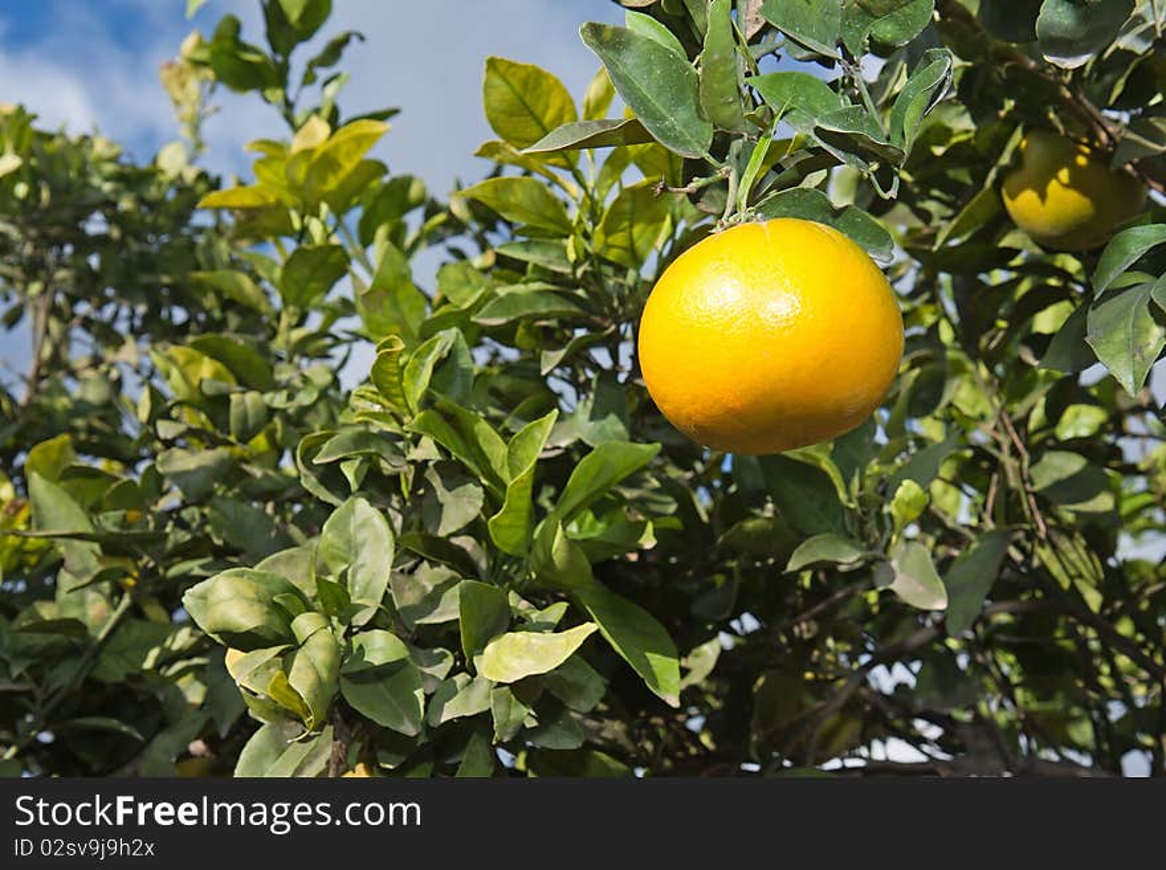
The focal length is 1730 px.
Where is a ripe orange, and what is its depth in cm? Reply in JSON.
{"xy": [771, 337], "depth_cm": 61.0}
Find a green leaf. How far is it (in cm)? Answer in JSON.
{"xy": [653, 86], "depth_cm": 63.9}
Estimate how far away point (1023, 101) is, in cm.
85.7
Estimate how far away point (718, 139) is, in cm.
66.5
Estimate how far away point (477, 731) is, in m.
0.766
